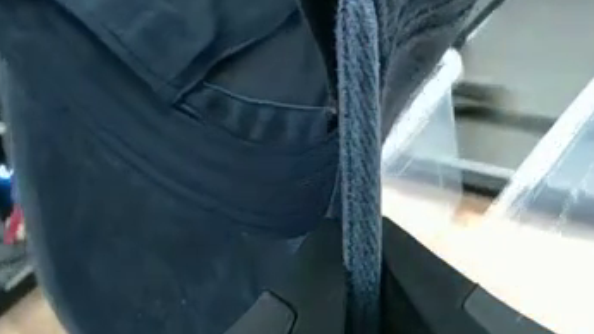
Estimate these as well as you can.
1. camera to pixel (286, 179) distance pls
About 16.3 cm
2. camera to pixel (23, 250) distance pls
About 67.0 cm
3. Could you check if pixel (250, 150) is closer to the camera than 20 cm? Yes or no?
Yes
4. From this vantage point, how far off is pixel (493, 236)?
About 31.2 cm
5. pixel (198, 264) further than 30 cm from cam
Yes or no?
No
